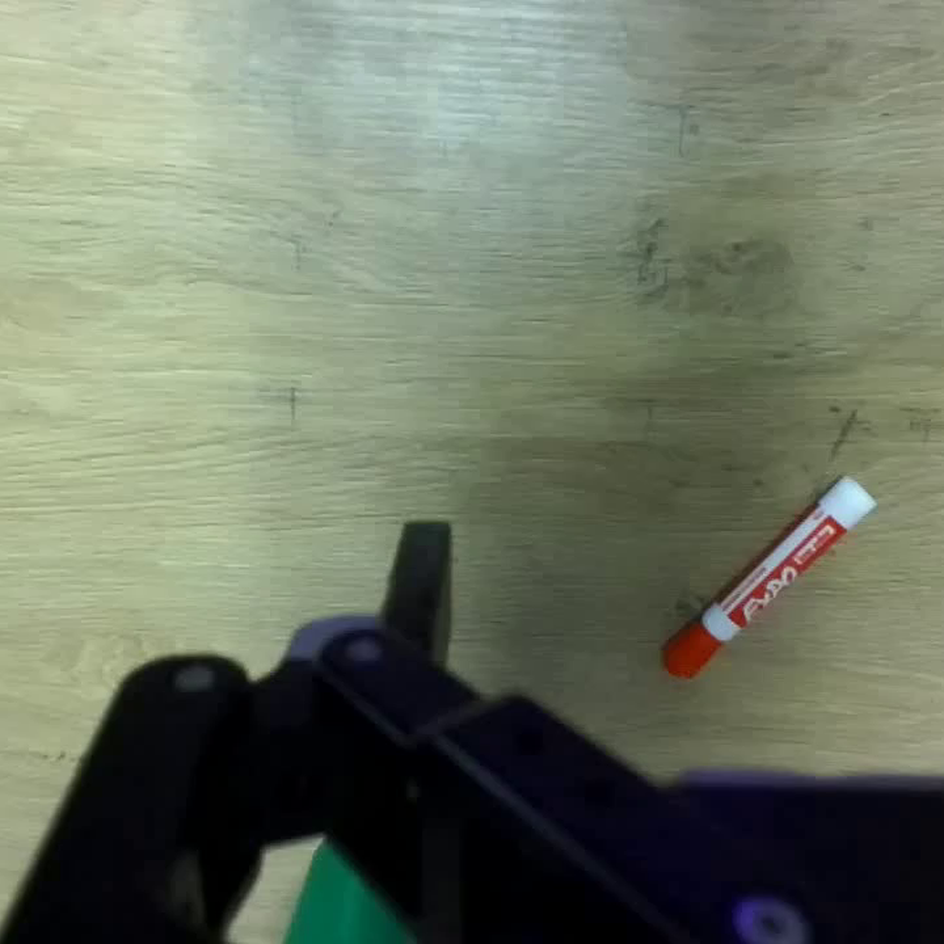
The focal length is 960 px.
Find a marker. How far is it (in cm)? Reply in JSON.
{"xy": [770, 577], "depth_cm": 43.6}
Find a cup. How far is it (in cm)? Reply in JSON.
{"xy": [344, 905], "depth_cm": 44.3}
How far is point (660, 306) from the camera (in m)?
0.40
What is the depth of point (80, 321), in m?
0.40
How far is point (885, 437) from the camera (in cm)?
42.1
